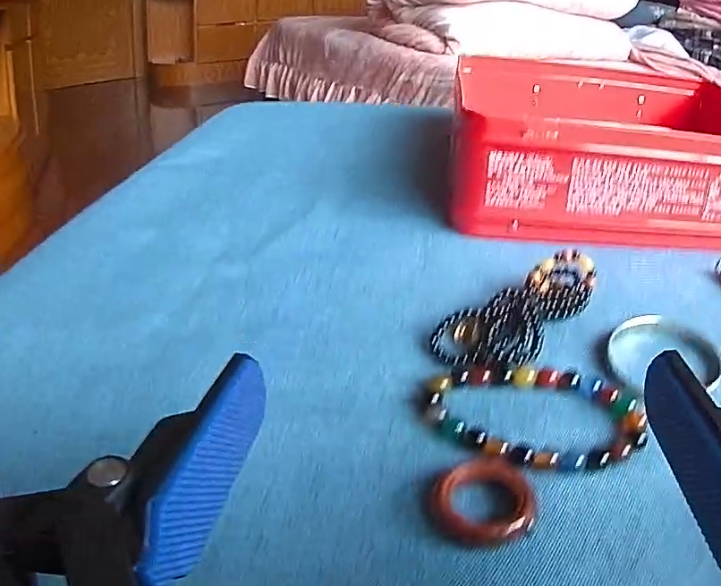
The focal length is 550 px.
### Checking: how far is the surface at (x=71, y=38) from my camera right now? Round it.
3.1 m

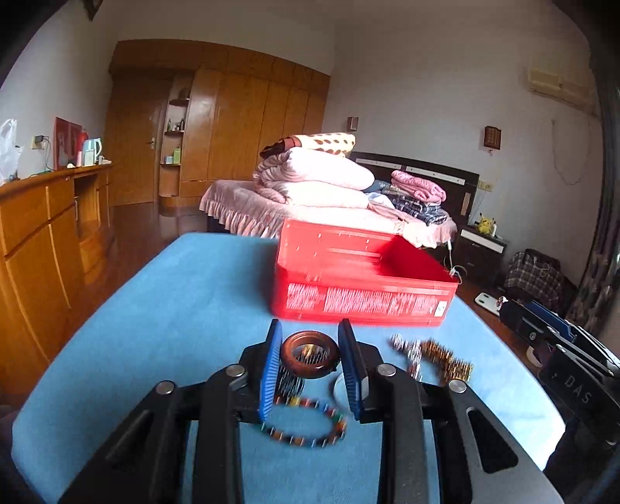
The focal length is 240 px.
### Checking: how far is the surface at (x=228, y=102) from my camera right now? Round it.
2.7 m

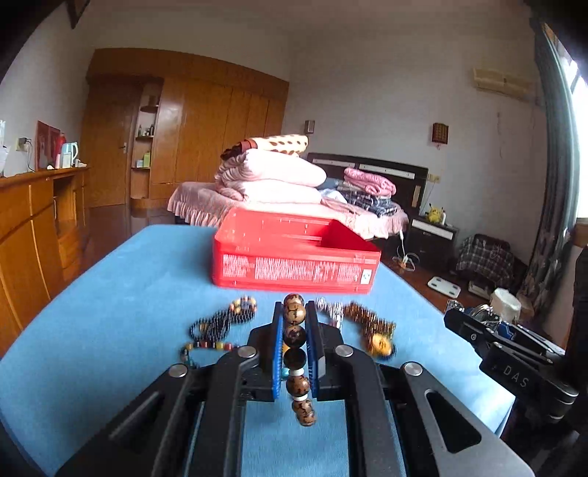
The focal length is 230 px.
### Checking: how far is the surface at (x=268, y=149) from my camera right now? Round it.
1.3 m

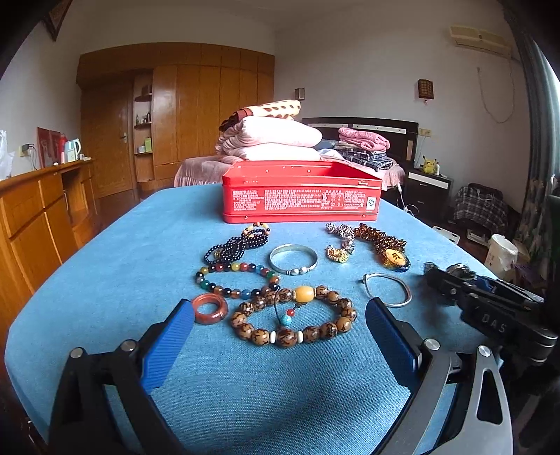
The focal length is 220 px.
### Checking: how far is the surface at (x=235, y=58) from my camera right now? Round it.
2.8 m

